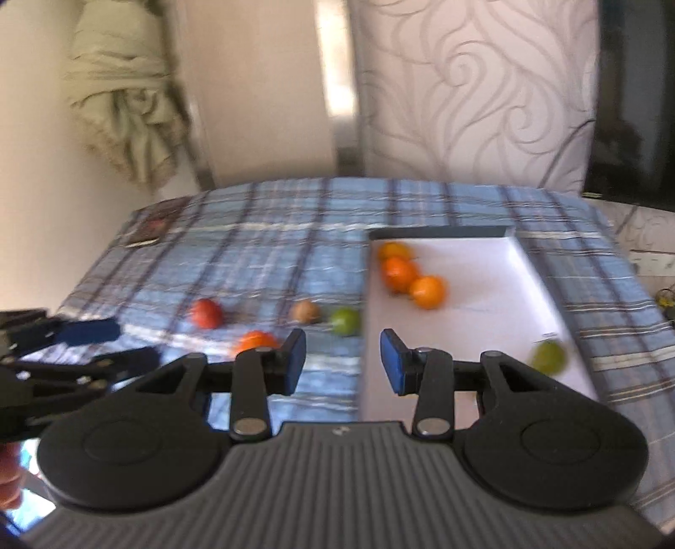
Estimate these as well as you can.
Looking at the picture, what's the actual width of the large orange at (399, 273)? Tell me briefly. The large orange at (399, 273): about 1.4 inches.
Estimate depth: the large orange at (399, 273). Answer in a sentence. It's roughly 11.6 inches from the lens.
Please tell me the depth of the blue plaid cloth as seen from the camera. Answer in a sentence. I'd say 16.3 inches.
